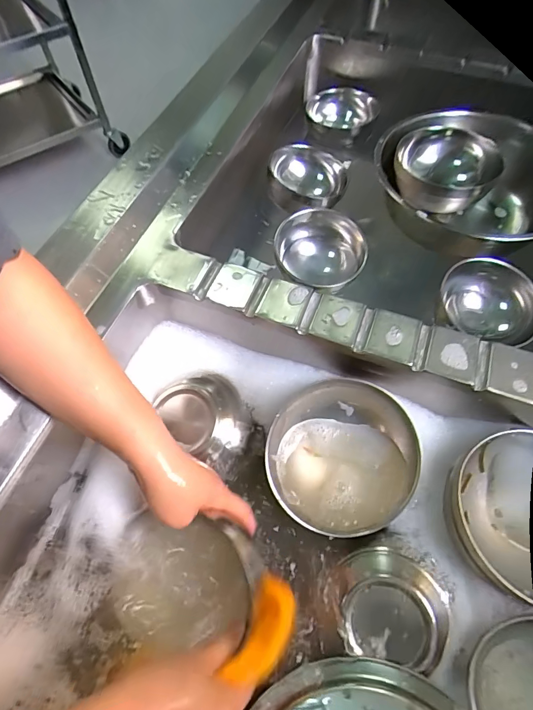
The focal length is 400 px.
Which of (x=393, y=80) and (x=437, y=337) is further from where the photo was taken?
(x=393, y=80)

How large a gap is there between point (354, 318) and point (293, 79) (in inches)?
20.63

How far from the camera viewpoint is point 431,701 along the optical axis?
314 millimetres

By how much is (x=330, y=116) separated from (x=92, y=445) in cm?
64.6

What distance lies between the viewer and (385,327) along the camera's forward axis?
373mm

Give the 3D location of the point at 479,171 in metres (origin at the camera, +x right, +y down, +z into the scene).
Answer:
(0.306, -0.264, 0.573)

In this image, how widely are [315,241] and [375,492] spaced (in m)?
0.332

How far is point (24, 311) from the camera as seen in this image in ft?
0.945

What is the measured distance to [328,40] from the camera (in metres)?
0.645

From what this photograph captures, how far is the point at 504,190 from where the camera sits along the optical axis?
0.574m

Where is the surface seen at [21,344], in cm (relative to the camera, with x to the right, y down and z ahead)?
(-17.9, -0.8, 29.1)

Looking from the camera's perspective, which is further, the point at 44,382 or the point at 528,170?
the point at 528,170

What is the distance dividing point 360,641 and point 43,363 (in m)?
0.347

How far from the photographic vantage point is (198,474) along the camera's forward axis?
0.358 metres

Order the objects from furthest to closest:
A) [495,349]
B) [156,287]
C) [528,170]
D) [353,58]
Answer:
1. [353,58]
2. [528,170]
3. [156,287]
4. [495,349]

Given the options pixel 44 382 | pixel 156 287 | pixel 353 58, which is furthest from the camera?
pixel 353 58

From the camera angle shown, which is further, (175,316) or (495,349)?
(175,316)

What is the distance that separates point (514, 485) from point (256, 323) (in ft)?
0.995

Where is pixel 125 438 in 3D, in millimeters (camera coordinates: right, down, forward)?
(-114, 68, 322)

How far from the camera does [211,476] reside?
0.367 metres

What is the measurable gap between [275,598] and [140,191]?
0.437m

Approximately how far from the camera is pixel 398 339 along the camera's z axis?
14.54 inches

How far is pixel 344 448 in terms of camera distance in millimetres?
422
